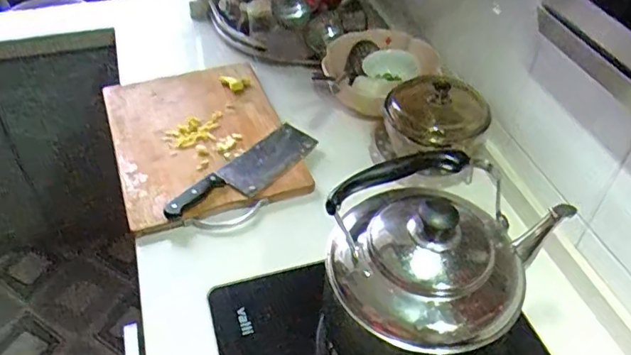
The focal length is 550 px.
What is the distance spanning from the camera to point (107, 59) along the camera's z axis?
139.6 centimetres

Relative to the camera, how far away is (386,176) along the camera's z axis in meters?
0.60

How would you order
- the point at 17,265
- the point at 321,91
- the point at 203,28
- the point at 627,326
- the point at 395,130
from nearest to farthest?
the point at 627,326 < the point at 395,130 < the point at 321,91 < the point at 203,28 < the point at 17,265

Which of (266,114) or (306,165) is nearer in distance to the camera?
(306,165)

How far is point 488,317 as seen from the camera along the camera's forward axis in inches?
20.74

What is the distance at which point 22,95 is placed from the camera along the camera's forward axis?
61.02 inches

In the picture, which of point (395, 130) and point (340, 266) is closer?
point (340, 266)

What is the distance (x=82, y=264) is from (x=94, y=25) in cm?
82.5

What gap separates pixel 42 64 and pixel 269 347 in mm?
1041

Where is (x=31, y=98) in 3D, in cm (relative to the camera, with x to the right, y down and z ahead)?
(-80.4, -22.4, 155.3)

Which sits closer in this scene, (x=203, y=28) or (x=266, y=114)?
(x=266, y=114)

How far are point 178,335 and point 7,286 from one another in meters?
1.15

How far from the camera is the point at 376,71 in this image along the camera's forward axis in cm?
109.6

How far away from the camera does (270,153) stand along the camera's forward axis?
3.130 ft

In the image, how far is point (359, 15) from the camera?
1.09 meters

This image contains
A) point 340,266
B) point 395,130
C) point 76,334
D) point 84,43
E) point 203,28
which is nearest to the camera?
point 340,266

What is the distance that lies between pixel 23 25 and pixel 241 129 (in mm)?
621

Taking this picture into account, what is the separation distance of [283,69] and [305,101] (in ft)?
0.31

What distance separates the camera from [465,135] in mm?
854

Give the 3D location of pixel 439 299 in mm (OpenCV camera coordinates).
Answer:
(120, 118, 529)

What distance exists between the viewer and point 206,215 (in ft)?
2.83

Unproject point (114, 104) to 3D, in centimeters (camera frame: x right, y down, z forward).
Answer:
(-39.9, -14.5, 108.5)

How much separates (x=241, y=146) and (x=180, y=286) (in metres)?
0.27
